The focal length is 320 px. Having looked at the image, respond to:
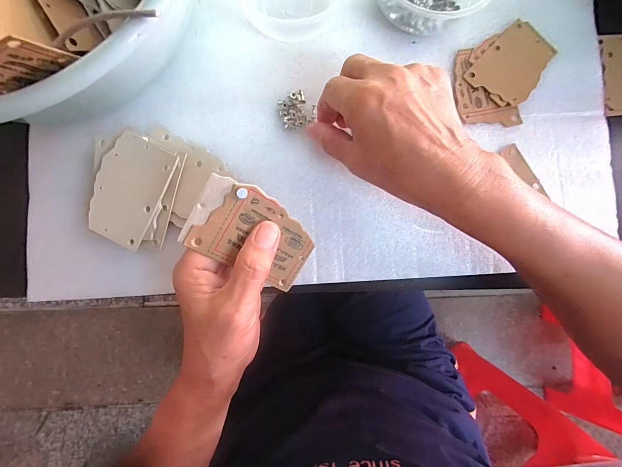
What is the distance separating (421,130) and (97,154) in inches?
10.04

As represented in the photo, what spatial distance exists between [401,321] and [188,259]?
0.318m

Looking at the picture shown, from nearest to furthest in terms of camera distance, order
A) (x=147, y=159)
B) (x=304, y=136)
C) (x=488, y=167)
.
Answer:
1. (x=488, y=167)
2. (x=147, y=159)
3. (x=304, y=136)

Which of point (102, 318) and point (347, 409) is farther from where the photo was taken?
point (102, 318)

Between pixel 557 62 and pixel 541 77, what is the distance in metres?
0.022

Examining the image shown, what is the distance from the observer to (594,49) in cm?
30.7

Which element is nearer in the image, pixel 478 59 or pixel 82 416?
pixel 478 59

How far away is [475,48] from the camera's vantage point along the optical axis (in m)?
0.299

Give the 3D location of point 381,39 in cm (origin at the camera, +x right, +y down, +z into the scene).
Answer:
(6.4, -17.7, 29.7)

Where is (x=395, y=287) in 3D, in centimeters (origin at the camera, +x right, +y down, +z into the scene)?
(11.8, 7.6, 44.4)

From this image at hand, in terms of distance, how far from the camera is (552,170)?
0.291m

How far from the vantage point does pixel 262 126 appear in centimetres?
28.6

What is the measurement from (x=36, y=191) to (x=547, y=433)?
888 mm

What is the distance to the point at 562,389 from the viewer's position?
0.980 meters

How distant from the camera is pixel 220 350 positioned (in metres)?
0.204

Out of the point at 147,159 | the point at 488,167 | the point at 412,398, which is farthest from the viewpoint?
the point at 412,398

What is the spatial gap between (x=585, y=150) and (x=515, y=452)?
3.560 feet

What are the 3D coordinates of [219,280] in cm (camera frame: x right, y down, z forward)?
(-6.3, 3.2, 21.5)

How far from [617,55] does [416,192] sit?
0.284 m

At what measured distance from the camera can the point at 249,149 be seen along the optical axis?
0.931 ft

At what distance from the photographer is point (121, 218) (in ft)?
0.851

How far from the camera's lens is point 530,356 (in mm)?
1021

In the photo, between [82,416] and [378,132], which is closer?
[378,132]
